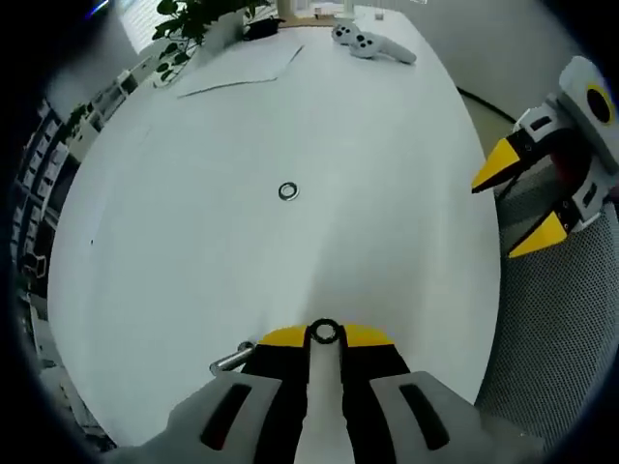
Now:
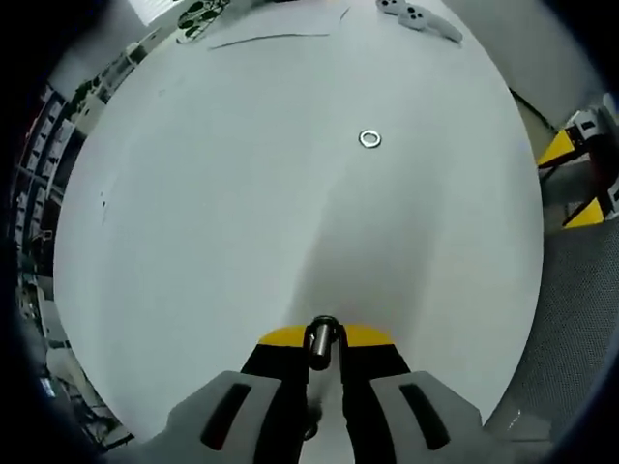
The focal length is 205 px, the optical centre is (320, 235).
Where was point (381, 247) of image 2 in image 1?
[291, 294]
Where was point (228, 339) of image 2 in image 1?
[181, 363]
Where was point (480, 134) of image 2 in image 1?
[416, 165]
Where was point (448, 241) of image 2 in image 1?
[362, 285]
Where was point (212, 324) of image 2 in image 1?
[170, 350]
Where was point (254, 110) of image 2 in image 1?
[201, 169]
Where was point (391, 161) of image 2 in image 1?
[306, 212]
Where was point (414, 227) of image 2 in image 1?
[324, 275]
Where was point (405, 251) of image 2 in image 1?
[315, 297]
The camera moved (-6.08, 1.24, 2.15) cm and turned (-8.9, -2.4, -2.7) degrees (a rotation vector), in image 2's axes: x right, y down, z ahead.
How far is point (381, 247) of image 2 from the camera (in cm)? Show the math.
Same point in image 1: (291, 294)
Lens distortion: small
Without the rotation = (291, 294) rotated by (8.9, 2.4, 2.7) degrees = (299, 259)
Parallax in x = 299 − 381 = -82 px
Pixels from centre = 299 − 320 = -21 px
Depth = (focal length × move right − pixels from centre × move ahead) / parallax = (205 × (-6.08) − (-21) × 2.15) / (-82) = (-1246.4 − (-45.15)) / (-82) = -1201.25 / (-82) = 14.6 cm
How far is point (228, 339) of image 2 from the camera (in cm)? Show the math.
Same point in image 1: (181, 363)
Lens distortion: too large to triangulate
Depth by eye ≈ 13.6 cm
